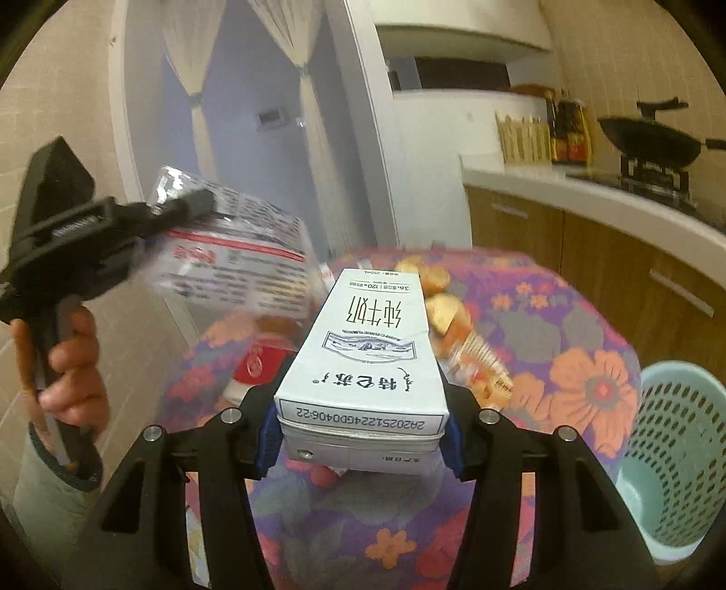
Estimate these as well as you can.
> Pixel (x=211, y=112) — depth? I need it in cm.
88
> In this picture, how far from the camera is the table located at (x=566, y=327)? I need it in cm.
24
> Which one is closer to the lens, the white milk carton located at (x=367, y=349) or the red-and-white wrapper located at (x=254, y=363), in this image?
white milk carton
